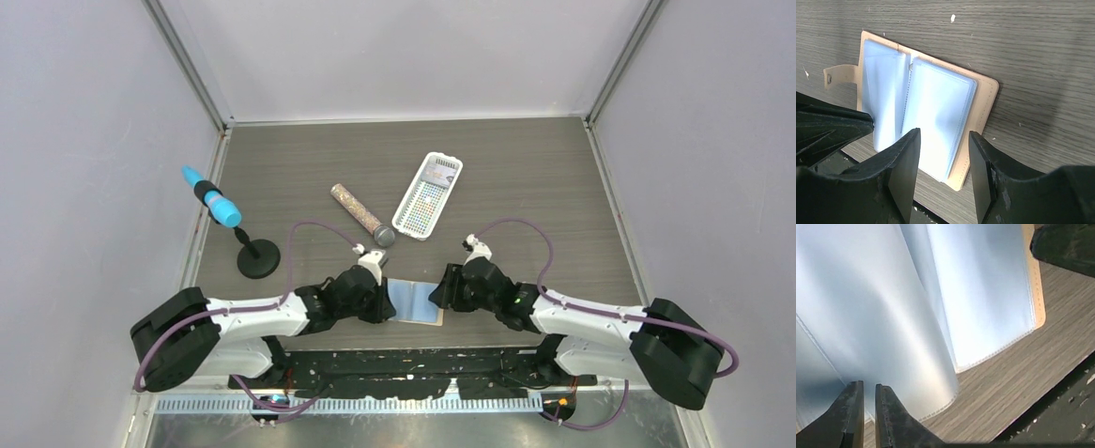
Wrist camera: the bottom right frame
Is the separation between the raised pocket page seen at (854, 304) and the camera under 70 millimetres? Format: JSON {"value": false}
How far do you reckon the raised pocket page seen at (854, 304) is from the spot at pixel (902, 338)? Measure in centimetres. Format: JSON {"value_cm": 2.6}
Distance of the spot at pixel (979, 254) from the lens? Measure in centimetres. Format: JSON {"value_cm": 17.8}
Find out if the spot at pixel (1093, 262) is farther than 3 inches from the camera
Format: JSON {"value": true}
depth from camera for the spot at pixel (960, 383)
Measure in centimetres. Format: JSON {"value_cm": 19.5}
